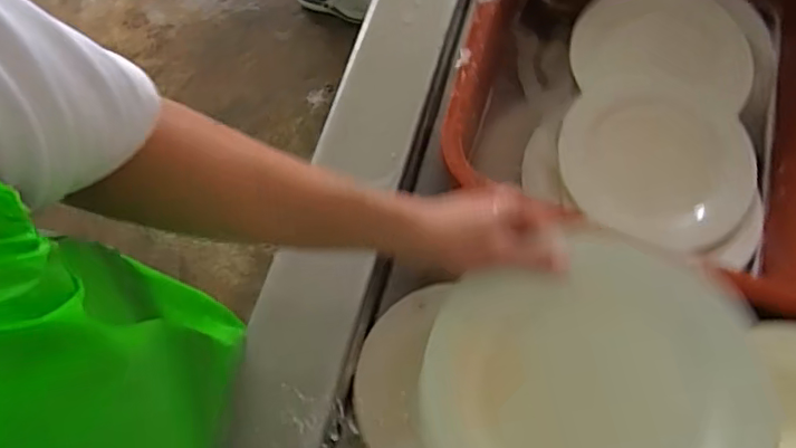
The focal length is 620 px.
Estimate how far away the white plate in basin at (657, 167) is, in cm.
78.3
